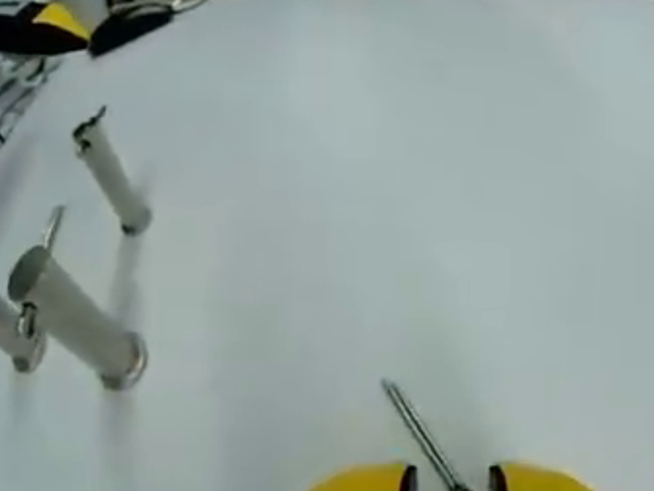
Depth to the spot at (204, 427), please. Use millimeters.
134 millimeters

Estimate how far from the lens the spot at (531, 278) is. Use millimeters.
152 millimeters

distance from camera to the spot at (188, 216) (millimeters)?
200 millimeters

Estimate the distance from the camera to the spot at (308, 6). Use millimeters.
377 millimeters

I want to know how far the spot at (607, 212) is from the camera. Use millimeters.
168 millimeters

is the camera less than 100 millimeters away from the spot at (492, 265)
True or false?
false

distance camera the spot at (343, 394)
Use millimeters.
135 millimeters

